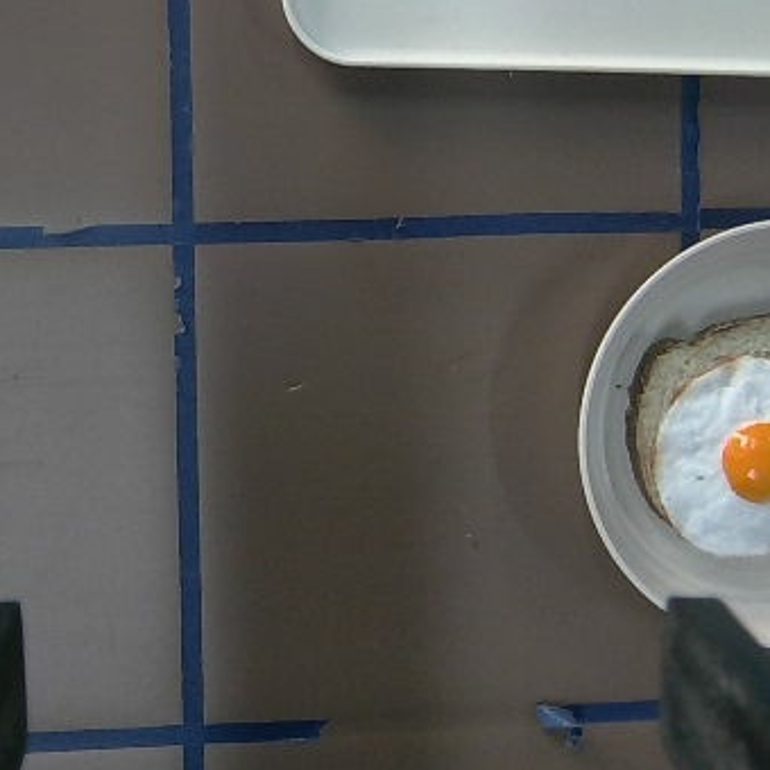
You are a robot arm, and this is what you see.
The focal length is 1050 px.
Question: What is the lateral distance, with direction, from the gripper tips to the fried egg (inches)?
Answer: right by 8.2

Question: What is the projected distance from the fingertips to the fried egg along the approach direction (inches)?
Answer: 12.0

